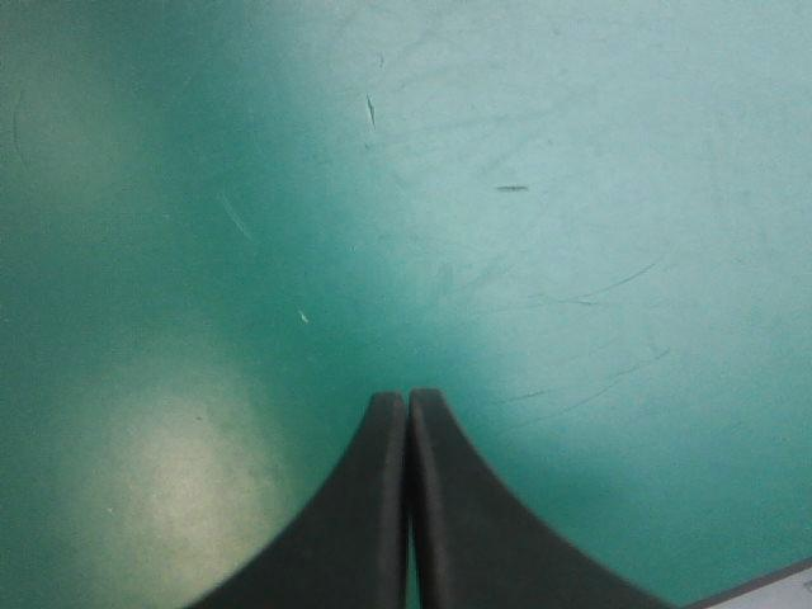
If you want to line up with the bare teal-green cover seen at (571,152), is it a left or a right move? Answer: right
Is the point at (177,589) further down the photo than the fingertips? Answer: yes
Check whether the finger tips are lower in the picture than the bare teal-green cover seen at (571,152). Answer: yes
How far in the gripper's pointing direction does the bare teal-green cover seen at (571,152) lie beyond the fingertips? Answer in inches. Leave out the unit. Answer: 3
